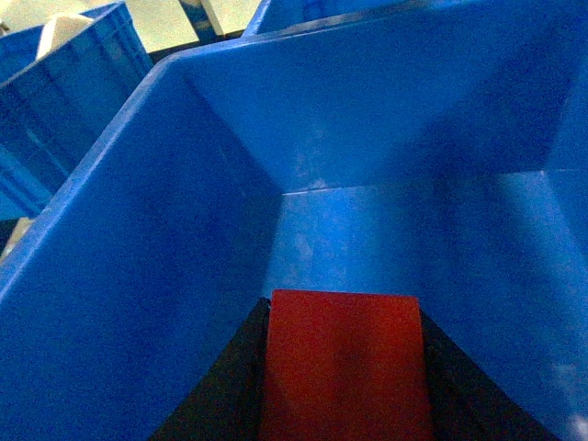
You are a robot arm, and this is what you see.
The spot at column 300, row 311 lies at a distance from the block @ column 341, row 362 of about 1.4 cm.
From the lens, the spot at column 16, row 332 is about 17.3 cm away.
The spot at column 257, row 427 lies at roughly 6.5 cm from the camera.
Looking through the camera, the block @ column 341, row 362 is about 7.7 cm away.
